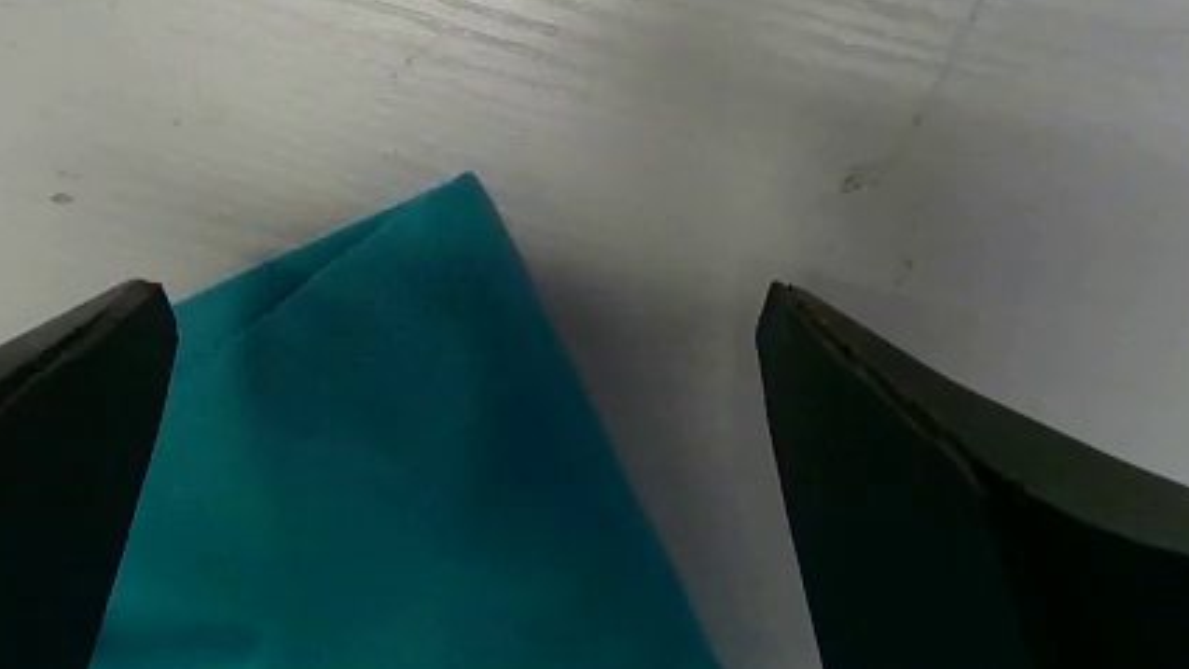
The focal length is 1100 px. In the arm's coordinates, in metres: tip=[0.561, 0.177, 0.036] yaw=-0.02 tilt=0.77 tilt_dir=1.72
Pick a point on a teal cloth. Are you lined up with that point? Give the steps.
Teal cloth: at (401, 620)
Spot straight below the gripper: (489, 278)
Offset right in the picture ≈ -0.015 m
Offset up in the picture ≈ -0.058 m
Picture right, in the arm's axes = (cos(yaw), sin(yaw)) = (cos(-0.02), sin(-0.02)) = (1.000, -0.020)
Picture up, in the arm's axes = (-sin(yaw), cos(yaw)) = (0.020, 1.000)
Move = offset right × picture right + offset up × picture up = -0.015 × (1.000, -0.020) + (-0.058) × (0.020, 1.000) = (-0.016, -0.058) m
Target = tip + move = (0.561, 0.177) + (-0.016, -0.058) = (0.545, 0.119) m
Length of the move = √((-0.016)² + (-0.058)²) = 0.060 m
Lined up (within 0.02 m)? 0.060 ≥ 0.02, so no
